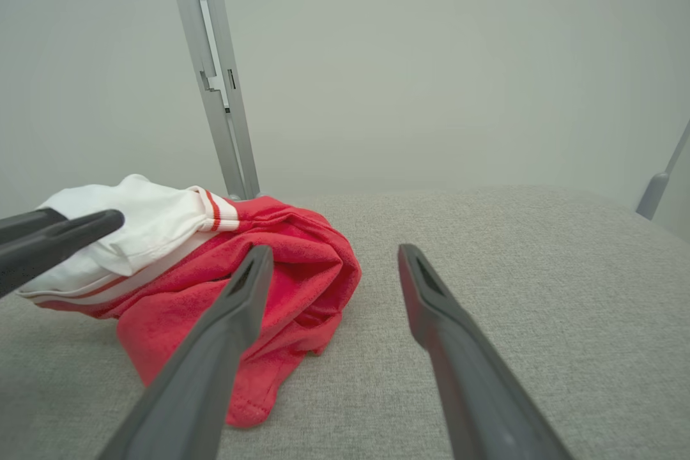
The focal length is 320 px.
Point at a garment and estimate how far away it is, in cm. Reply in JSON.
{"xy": [157, 299], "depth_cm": 17.6}
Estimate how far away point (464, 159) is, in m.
0.693
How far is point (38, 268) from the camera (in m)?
0.137
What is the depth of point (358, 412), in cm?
17.3
